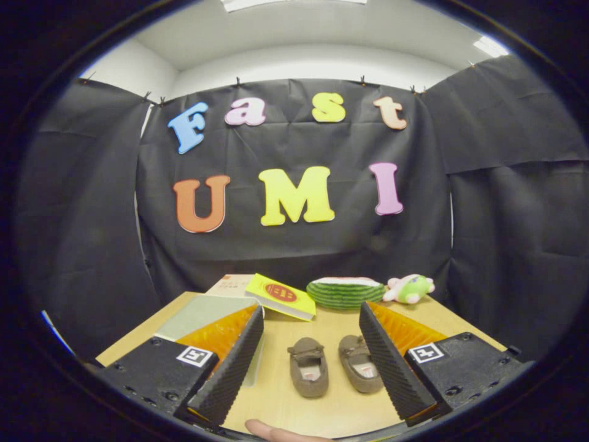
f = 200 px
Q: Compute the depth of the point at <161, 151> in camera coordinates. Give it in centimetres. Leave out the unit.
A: 92.3
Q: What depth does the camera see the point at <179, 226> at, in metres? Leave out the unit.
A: 0.950
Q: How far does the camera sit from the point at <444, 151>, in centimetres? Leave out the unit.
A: 83.8
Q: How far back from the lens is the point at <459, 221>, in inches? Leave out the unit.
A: 31.7
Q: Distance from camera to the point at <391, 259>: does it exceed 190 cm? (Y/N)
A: N
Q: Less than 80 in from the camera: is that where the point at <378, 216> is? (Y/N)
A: Y
